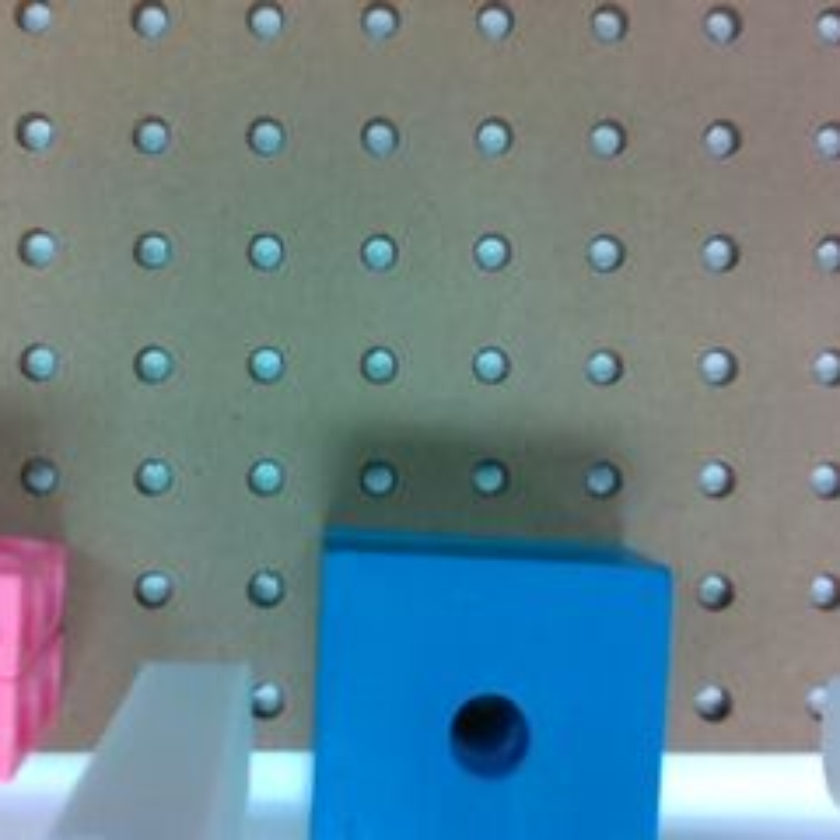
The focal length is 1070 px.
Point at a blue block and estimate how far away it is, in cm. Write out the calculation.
Location: (495, 673)
Opposite edges: (321, 684), (663, 699)
Size in the image = sqrt((663 - 321)^2 + (699 - 684)^2) = 342 px
Real size ≈ 6.5 cm
Depth = focal length * real size / size in the image = 1070 * 6.5 / 342 = 20.3 cm
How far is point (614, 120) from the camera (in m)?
0.23
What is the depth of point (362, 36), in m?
0.23
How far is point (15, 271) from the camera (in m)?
0.23
